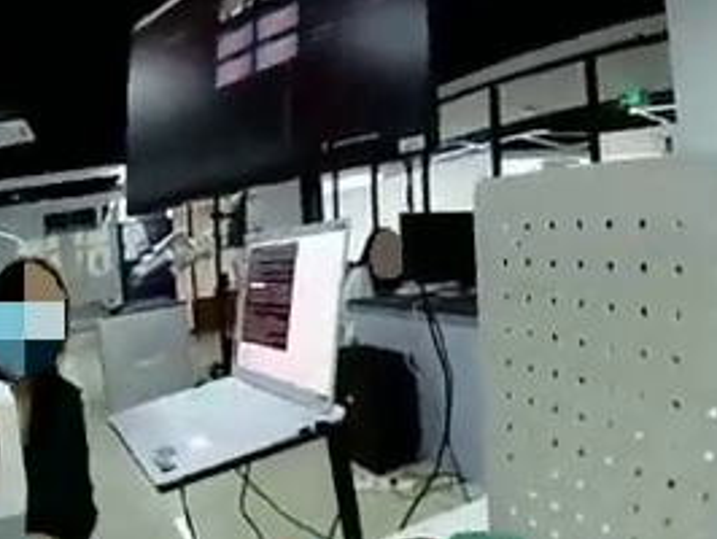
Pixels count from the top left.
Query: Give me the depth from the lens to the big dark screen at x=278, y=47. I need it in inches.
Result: Close to 27.3 in.
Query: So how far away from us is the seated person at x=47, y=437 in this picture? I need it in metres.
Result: About 0.917 m.
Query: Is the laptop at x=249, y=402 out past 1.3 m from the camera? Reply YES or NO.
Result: NO.
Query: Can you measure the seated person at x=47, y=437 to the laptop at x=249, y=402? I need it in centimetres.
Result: Looks like 45.1 cm.
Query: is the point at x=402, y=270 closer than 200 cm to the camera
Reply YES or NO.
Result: NO.
